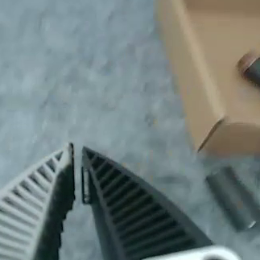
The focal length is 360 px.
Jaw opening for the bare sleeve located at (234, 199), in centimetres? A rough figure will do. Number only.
2
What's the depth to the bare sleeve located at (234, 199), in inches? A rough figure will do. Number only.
8
